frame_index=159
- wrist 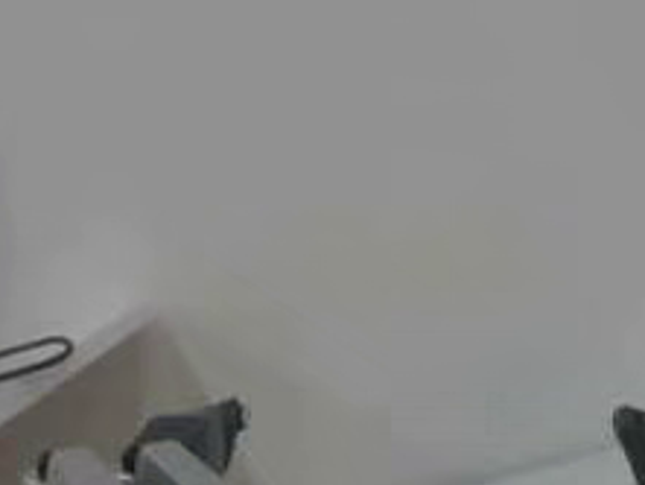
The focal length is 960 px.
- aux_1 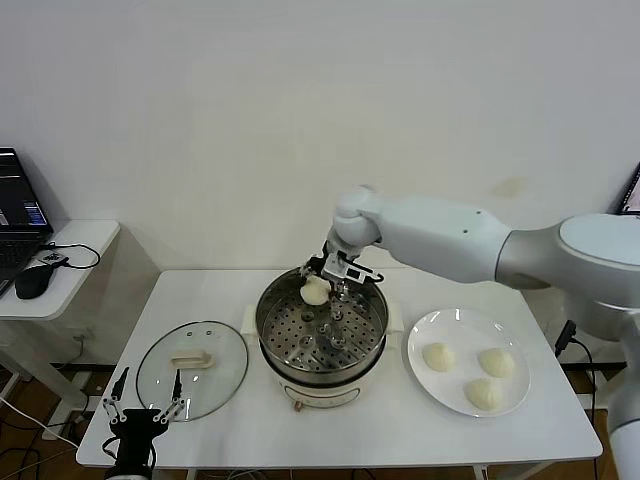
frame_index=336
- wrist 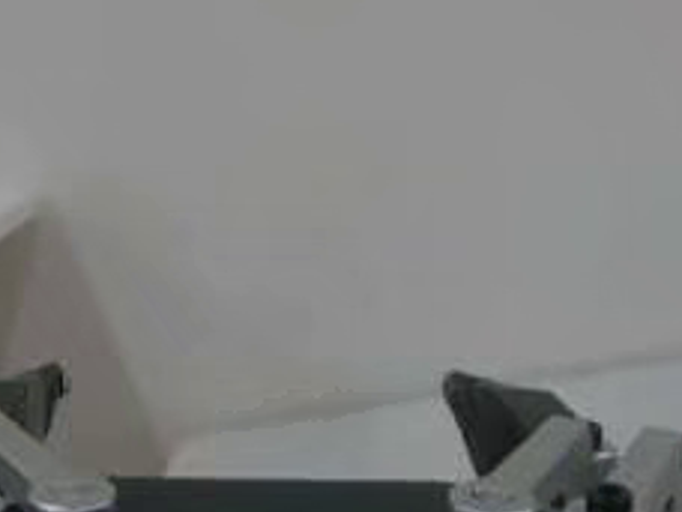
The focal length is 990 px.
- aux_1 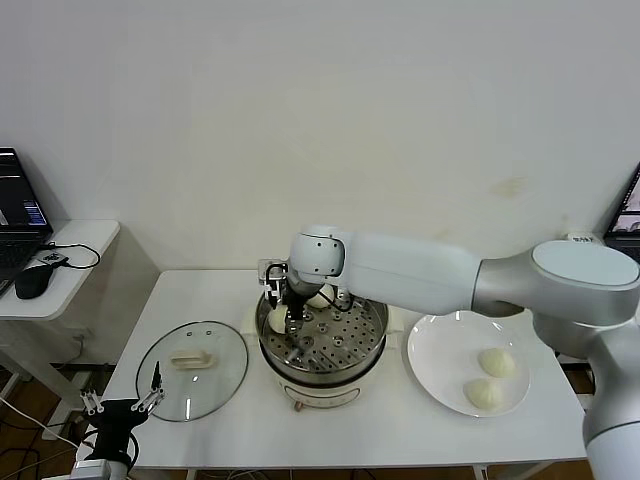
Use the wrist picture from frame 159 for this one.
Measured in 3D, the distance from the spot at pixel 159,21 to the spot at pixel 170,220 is 15.1 centimeters.
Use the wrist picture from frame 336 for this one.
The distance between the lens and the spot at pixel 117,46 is 68.2 centimeters.
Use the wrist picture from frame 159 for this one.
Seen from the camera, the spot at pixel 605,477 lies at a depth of 64.7 centimeters.
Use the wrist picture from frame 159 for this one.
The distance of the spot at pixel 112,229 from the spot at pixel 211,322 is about 10.7 centimeters.
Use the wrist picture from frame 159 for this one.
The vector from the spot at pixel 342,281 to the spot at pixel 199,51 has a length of 20.4 centimeters.
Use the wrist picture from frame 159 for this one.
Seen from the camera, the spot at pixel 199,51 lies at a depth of 72.4 centimeters.
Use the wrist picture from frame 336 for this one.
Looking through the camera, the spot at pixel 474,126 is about 67.6 centimeters away.
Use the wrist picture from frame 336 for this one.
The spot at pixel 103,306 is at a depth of 73.7 centimeters.
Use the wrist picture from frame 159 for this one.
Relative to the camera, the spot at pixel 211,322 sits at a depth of 75.7 centimeters.
